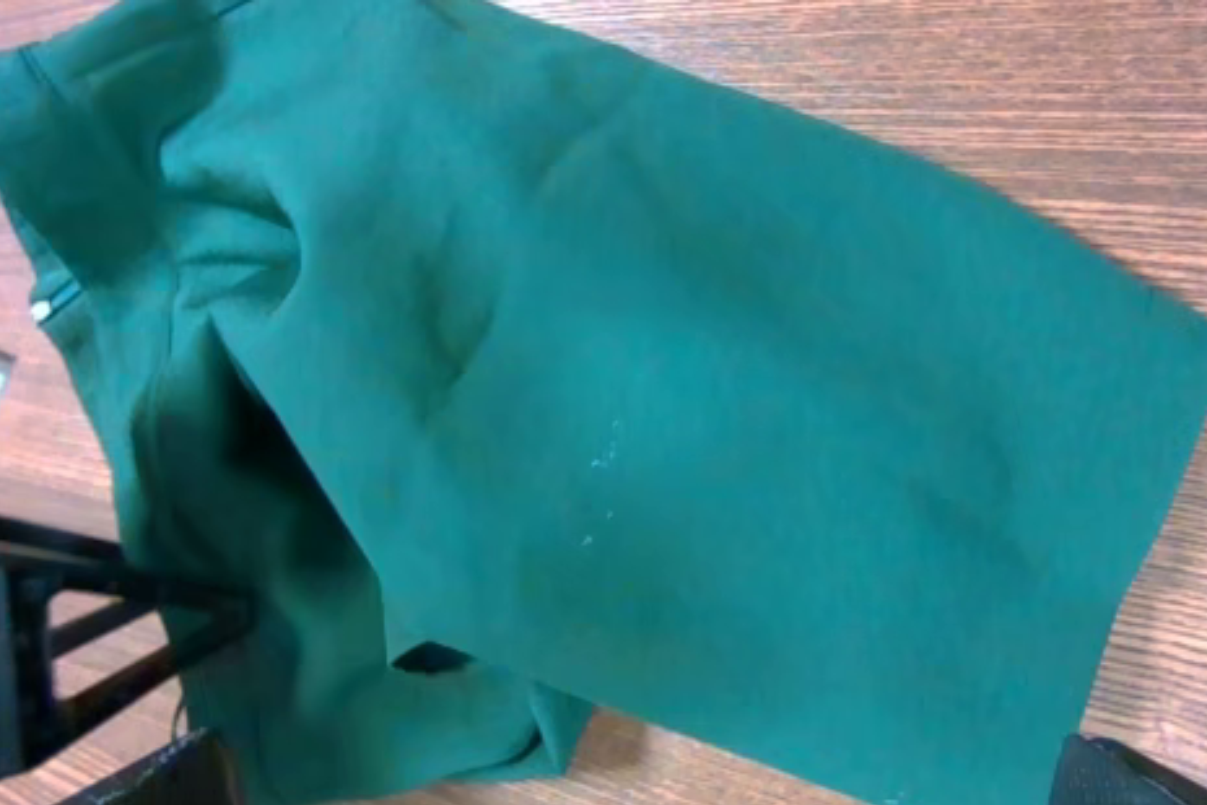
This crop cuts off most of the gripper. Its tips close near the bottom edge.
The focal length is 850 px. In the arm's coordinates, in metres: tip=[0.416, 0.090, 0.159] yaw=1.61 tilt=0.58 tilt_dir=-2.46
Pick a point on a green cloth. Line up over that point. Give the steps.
Green cloth: at (626, 393)
Spot straight below the gripper: (867, 603)
Error right in the image ≈ -0.070 m
Error up in the image ≈ 0.061 m
Image right, in the arm's axes = (cos(yaw), sin(yaw)) = (cos(1.61), sin(1.61)) = (-0.039, 0.999)
Image up, in the arm's axes = (-sin(yaw), cos(yaw)) = (-0.999, -0.039)
Move = error right * image right + error up * image up = -0.070 * (-0.039, 0.999) + 0.061 * (-0.999, -0.039) = (-0.058, -0.072) m
New position = tip + move = (0.416, 0.090) + (-0.058, -0.072) = (0.358, 0.018) m
Length of the move = sqrt((-0.058)^2 + (-0.072)^2) = 0.092 m
Already lined up (within 0.02 m)? 0.092 >= 0.02, so no
